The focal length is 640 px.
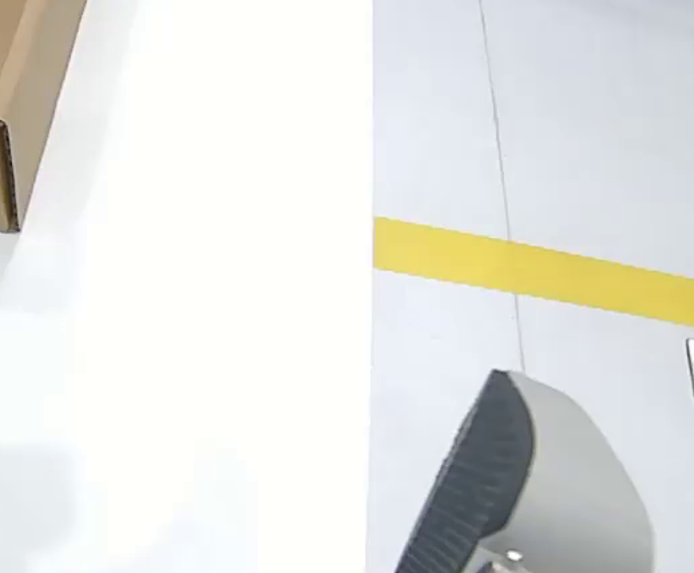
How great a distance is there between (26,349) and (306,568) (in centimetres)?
13.7

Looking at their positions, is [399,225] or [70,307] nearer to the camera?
[70,307]

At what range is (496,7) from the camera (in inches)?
51.49

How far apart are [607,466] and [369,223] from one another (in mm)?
226

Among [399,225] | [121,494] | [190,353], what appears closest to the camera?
[121,494]

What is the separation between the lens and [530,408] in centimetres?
9.9

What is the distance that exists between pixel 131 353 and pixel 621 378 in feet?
3.135

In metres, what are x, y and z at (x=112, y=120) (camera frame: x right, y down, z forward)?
(-0.107, -0.075, 0.286)

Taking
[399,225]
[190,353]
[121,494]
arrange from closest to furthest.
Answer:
[121,494] → [190,353] → [399,225]

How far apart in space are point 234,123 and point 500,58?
1044mm

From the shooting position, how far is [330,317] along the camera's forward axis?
0.937 feet

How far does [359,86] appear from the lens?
344 mm

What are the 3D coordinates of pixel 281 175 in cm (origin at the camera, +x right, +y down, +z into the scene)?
(-3.2, -5.0, 30.7)

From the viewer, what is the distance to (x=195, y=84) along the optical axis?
0.311 metres

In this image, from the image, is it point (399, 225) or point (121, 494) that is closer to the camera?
point (121, 494)

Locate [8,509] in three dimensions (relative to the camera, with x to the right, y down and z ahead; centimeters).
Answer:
(-12.0, 8.2, 20.5)

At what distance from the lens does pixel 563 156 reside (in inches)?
47.35

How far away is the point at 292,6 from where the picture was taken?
1.153ft

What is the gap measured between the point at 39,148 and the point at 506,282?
881mm

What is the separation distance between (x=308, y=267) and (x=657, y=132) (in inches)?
47.01

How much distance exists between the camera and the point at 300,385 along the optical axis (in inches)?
10.55

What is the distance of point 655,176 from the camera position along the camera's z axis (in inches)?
49.86

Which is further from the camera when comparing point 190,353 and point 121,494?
point 190,353
